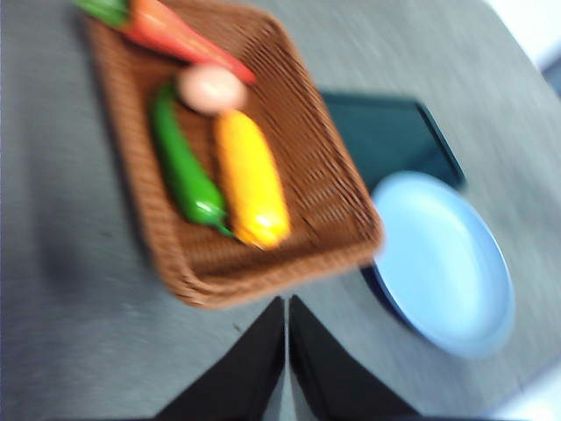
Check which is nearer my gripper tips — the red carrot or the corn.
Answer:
The corn
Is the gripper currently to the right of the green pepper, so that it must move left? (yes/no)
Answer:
Yes
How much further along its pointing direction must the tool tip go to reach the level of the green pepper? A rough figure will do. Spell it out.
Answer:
Eight inches
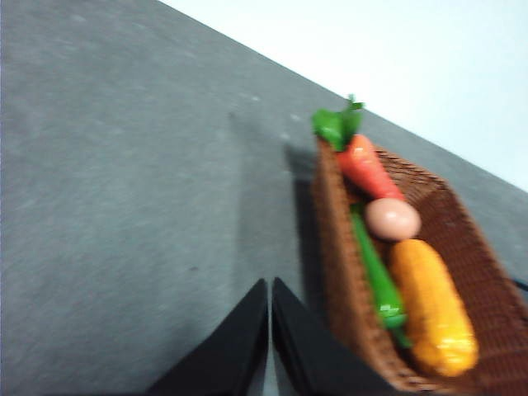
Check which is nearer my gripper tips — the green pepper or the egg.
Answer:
The green pepper
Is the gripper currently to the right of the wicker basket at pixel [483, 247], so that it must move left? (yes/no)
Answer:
No
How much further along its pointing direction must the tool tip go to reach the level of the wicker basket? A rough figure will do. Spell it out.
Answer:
Nine inches
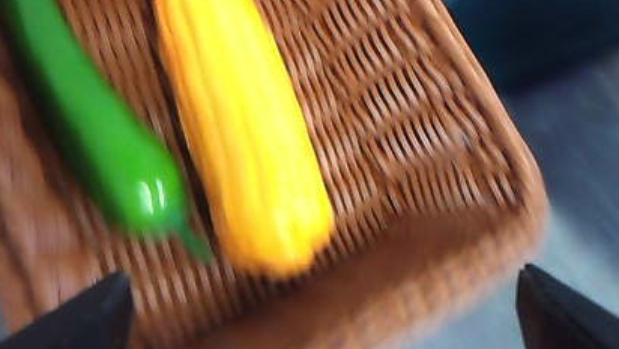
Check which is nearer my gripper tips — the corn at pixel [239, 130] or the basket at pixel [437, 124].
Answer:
The corn
